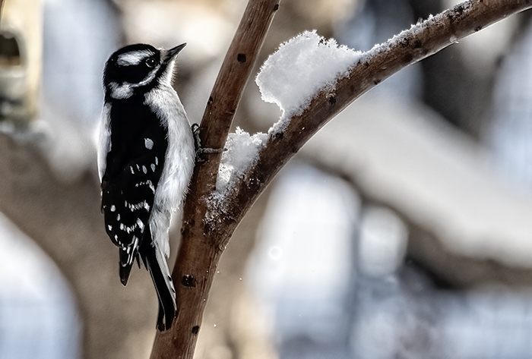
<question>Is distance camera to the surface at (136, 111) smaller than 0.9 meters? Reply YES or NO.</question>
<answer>YES</answer>
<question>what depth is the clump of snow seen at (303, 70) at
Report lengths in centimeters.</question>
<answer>44.3 centimeters</answer>
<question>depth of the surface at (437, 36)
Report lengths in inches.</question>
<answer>16.9 inches</answer>
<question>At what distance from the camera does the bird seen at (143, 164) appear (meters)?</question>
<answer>0.477 meters</answer>
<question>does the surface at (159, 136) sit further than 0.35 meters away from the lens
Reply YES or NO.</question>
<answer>YES</answer>
